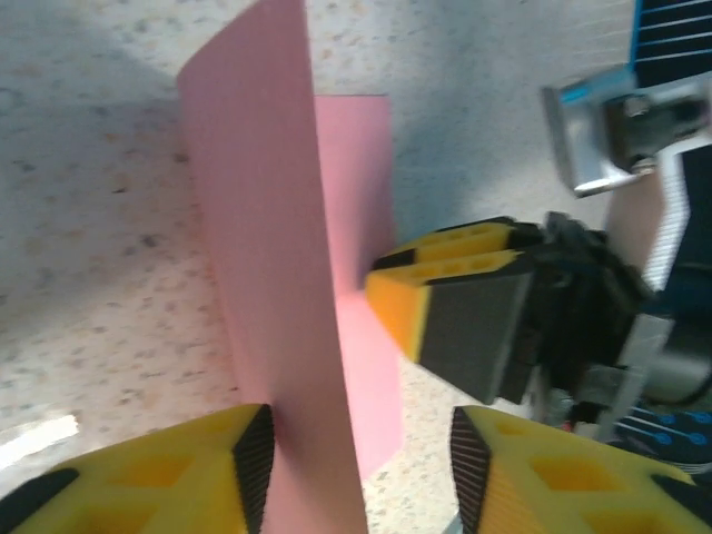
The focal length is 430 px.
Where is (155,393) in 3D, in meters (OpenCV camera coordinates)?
(-0.063, 0.040, 0.134)

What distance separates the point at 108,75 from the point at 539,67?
299mm

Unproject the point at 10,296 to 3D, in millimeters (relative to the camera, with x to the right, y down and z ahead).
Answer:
(-83, 7, 103)

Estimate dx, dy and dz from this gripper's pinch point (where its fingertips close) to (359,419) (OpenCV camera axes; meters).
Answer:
(0.001, 0.042, 0.123)

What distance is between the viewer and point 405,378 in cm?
24.3

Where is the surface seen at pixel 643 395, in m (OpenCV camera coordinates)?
(0.112, 0.050, 0.167)

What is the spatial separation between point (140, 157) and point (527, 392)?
0.523 ft

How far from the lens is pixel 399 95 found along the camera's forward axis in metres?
0.20

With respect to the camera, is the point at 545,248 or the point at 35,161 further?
the point at 545,248

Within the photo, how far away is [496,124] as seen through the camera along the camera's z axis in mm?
279

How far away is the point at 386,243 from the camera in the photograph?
8.25 inches

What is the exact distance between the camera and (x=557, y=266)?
0.15m

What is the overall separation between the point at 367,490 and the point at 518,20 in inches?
11.89

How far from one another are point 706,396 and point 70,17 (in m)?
0.23

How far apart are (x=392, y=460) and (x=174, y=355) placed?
0.516 ft

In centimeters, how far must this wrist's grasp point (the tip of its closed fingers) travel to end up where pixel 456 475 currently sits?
2.3

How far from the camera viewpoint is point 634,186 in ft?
0.52

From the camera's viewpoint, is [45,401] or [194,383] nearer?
[45,401]

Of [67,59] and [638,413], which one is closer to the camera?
[67,59]

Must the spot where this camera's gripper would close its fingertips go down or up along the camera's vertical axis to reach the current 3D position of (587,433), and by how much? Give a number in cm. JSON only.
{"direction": "down", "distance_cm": 2.5}

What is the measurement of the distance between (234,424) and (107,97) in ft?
0.30

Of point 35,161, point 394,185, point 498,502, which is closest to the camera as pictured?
point 498,502

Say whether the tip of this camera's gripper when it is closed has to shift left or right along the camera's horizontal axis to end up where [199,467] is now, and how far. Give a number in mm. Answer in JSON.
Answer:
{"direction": "left", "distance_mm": 24}

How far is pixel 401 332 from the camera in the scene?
0.574ft

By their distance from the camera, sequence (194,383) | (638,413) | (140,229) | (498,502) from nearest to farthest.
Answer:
(498,502)
(140,229)
(194,383)
(638,413)

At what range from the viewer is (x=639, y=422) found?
2.179 ft

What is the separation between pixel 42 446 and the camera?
0.11 meters
